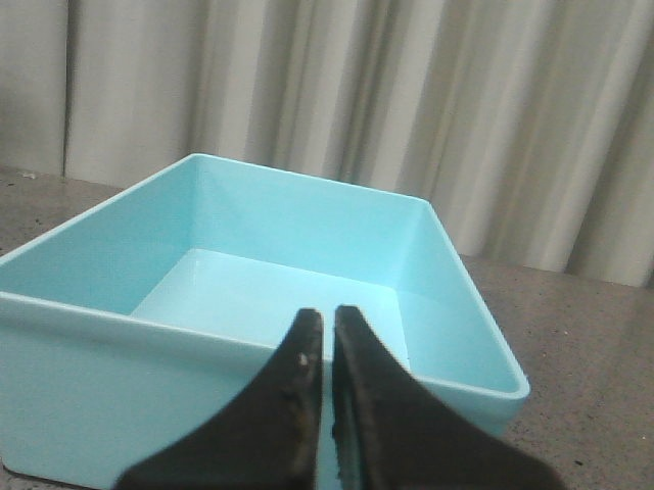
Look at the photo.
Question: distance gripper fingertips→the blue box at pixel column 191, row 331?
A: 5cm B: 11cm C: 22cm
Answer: B

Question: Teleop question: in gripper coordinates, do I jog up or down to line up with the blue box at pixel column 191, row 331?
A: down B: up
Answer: A

